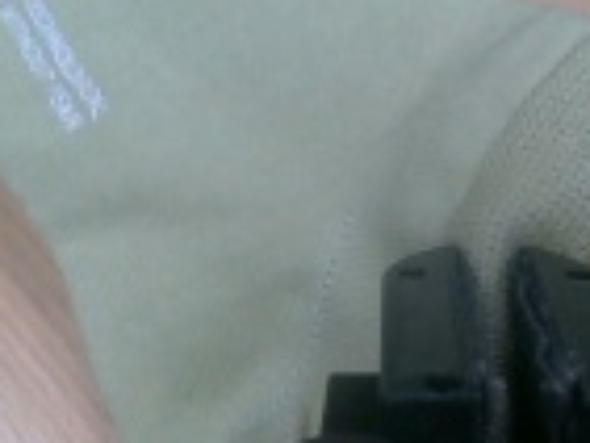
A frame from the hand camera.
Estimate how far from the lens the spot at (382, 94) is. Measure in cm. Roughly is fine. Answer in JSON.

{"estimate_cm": 13}

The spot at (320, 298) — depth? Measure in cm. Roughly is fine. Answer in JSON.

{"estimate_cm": 12}

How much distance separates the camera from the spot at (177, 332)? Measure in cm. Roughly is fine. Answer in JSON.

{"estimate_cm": 12}

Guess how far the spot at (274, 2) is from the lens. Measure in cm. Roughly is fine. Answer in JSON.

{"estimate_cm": 15}

